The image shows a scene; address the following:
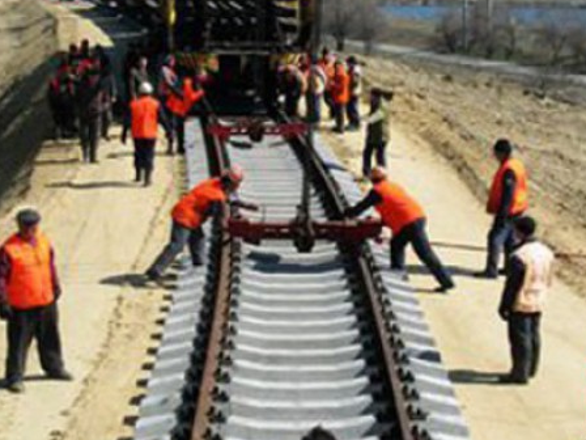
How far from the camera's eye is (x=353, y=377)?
10523mm

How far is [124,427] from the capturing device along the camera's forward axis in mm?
9933

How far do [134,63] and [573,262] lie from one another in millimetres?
9630

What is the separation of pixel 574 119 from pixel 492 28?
33212mm

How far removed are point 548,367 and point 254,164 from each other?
8.77 meters

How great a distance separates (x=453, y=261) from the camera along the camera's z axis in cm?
1576

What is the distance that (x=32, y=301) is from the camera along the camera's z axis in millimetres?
10778

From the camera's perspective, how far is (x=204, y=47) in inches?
928

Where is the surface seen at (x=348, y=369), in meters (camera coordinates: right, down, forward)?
(0.49, 1.33, 10.65)

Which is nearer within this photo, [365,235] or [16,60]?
[365,235]

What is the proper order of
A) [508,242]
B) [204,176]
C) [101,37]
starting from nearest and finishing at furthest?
[508,242] → [204,176] → [101,37]

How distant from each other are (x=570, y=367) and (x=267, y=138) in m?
10.8

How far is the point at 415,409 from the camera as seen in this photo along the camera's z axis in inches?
374

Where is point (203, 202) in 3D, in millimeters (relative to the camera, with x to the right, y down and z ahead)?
(-1009, -199, 13549)

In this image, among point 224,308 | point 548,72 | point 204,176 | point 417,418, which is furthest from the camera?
point 548,72

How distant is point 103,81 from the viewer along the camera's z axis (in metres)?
20.7

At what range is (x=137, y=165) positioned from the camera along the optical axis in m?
18.5

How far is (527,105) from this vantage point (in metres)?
39.6

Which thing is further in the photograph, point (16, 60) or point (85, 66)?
point (16, 60)

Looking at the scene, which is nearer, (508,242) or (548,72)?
(508,242)

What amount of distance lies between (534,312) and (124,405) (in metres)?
3.84

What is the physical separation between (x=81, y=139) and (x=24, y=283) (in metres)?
9.90

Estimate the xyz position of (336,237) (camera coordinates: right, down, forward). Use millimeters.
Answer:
(496, 200, 13629)
